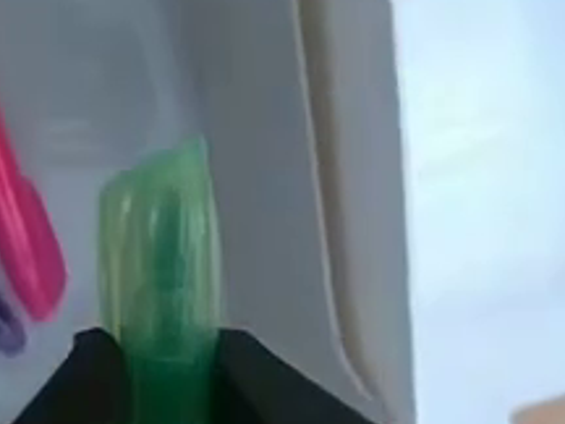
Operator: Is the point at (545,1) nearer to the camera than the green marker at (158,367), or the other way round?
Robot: I'd say the green marker at (158,367).
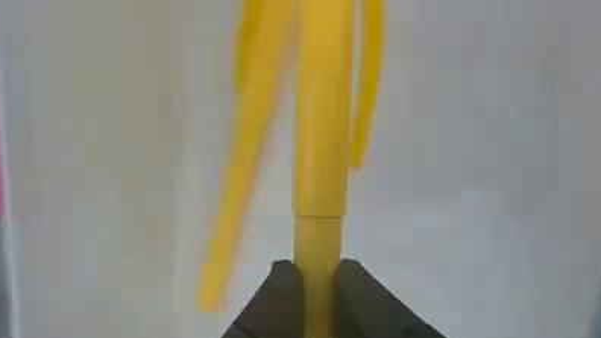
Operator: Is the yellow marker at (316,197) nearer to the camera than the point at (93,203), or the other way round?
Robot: I'd say the yellow marker at (316,197).
